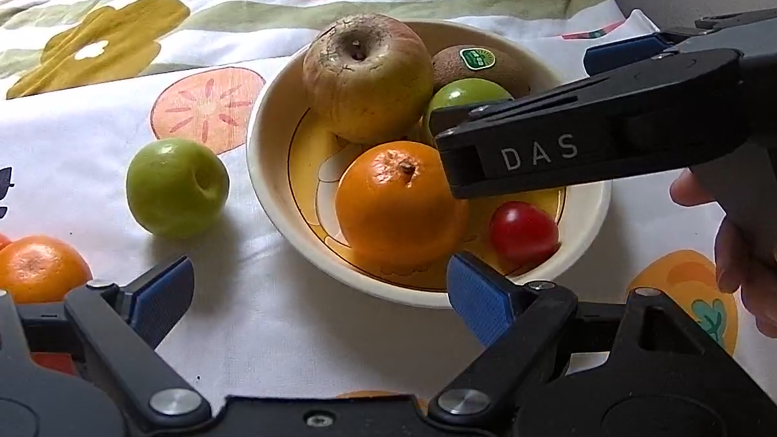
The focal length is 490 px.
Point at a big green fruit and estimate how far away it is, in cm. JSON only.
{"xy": [177, 186], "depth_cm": 22.8}
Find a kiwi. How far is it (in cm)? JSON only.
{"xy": [457, 61], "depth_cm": 27.7}
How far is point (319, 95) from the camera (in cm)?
25.4
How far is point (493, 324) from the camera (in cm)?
10.9
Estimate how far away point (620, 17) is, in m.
0.62
